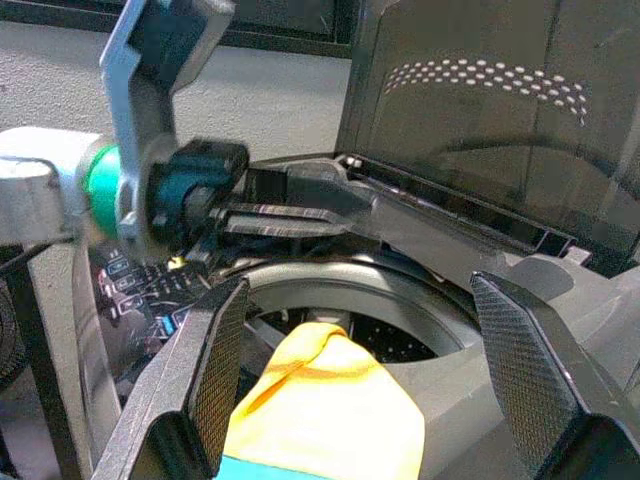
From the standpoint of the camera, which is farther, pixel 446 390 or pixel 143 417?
pixel 446 390

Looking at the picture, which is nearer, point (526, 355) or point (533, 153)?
point (526, 355)

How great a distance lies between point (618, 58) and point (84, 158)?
40.0 centimetres

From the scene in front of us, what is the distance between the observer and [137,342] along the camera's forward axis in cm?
30.6

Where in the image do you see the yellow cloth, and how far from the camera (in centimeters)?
(320, 400), 19.6 centimeters

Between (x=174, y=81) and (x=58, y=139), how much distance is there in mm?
69

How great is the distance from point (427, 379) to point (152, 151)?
6.99 inches

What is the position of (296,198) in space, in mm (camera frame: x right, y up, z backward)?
(-13, 18, -215)

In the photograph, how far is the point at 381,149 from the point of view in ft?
1.940

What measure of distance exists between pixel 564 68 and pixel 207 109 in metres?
0.519

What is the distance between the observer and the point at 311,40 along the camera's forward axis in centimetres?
71.9

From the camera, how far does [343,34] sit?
0.748m

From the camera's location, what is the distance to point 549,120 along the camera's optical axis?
0.388m

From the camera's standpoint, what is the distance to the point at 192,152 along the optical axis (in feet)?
0.611

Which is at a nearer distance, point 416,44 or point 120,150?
point 120,150

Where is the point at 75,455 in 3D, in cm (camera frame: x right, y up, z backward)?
(-47.6, -43.5, -77.1)

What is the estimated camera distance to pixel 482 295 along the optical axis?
0.107m

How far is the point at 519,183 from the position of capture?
1.378 feet
